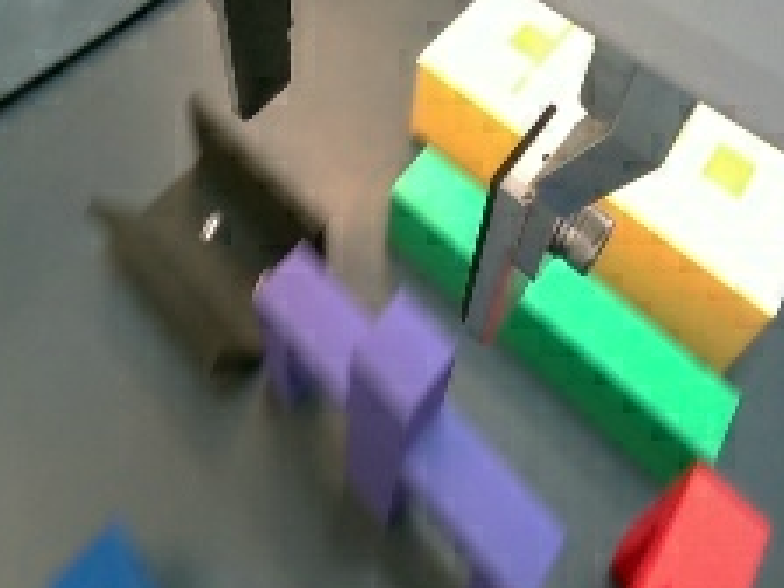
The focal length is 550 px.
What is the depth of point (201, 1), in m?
0.475
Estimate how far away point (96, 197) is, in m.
0.378
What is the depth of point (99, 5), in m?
0.445
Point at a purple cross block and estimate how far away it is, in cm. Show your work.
Location: (404, 365)
Endpoints: (351, 390), (429, 421)
Size in pixels = √((429 - 351)² + (421 - 390)²) = 84 px
True size ≈ 3.3 cm
Depth = focal length · true size / size in pixels = 550 · 3.3 / 84 = 21.6 cm
